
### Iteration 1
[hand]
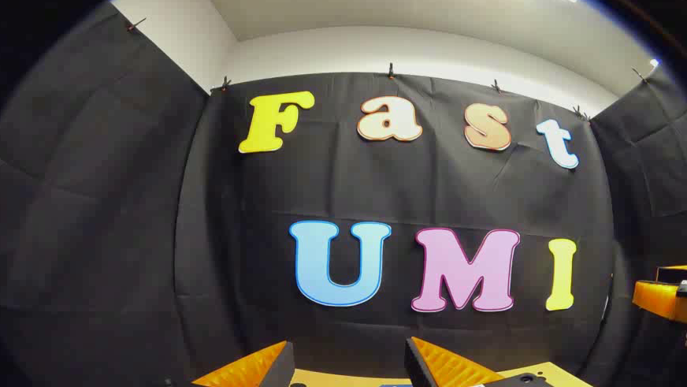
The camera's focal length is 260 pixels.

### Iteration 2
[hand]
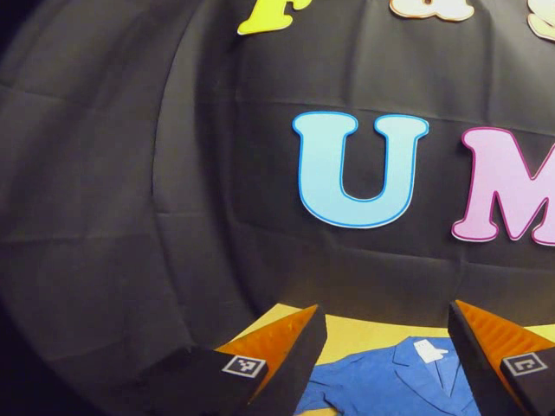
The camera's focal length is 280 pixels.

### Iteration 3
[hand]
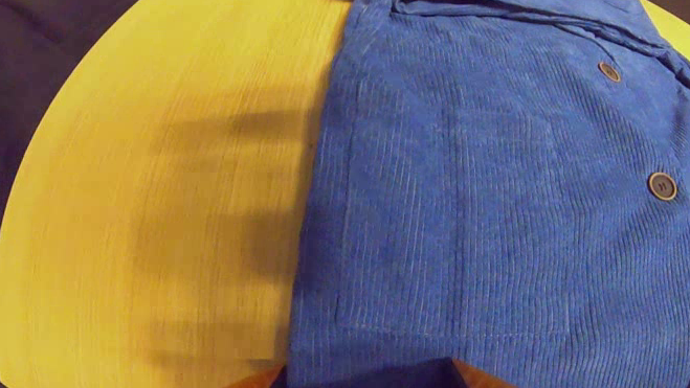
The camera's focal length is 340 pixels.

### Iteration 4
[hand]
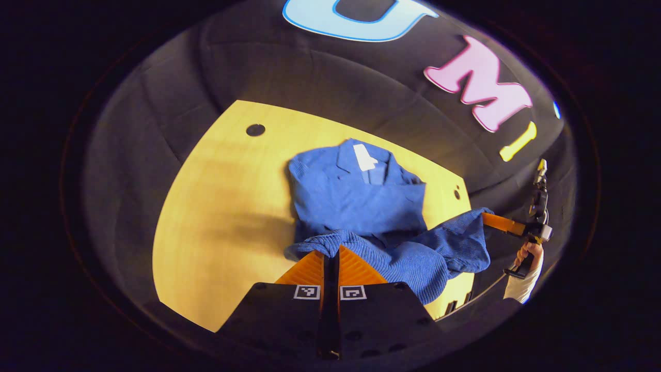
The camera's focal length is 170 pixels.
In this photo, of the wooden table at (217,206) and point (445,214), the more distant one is point (445,214).
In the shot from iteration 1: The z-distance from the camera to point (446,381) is 7.0 centimetres.
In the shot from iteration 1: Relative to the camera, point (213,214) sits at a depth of 92.0 centimetres.
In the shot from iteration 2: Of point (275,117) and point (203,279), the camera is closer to point (275,117).
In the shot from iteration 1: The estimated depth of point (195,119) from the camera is 102.2 centimetres.
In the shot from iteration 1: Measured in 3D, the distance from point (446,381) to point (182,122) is 125.4 centimetres.
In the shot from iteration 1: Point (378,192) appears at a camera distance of 84.5 centimetres.
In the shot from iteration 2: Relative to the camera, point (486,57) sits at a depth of 42.7 centimetres.
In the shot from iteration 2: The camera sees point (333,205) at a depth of 69.1 centimetres.
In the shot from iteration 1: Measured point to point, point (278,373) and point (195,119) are 126.1 centimetres apart.
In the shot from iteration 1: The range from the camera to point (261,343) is 77.5 centimetres.
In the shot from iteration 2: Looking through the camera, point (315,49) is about 63.8 centimetres away.
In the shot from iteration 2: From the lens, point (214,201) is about 89.0 centimetres away.
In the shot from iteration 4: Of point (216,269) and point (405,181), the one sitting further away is point (405,181).
